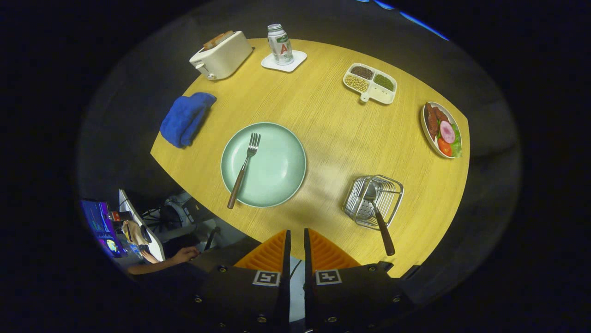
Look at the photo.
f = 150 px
What is the depth value of the plate located at (277, 171)?
1) 23.0cm 2) 34.4cm
-> 2) 34.4cm
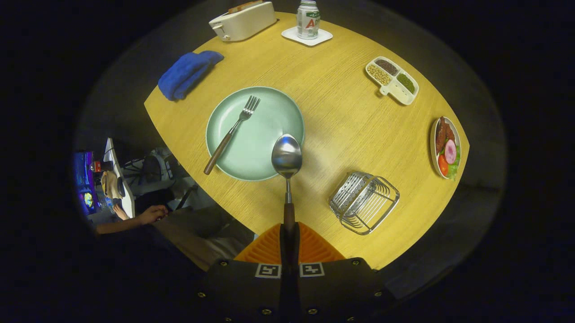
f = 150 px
What is the depth value of the divided dish located at (393, 80)?
1) 25.6cm 2) 12.7cm 3) 6.3cm
-> 1) 25.6cm
